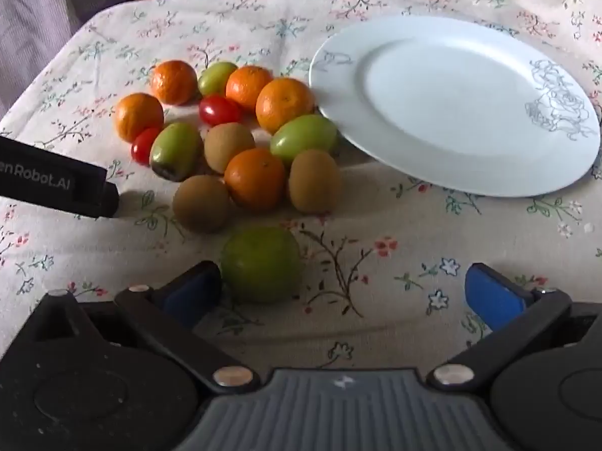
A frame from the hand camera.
1. Would a ruler show the green fruit located at x=262, y=267 as wider than 1.4 centimeters? (yes/no)
yes
2. Next: the green fruit located at x=262, y=267 or the white plate, which is closer to the camera?
Going with the green fruit.
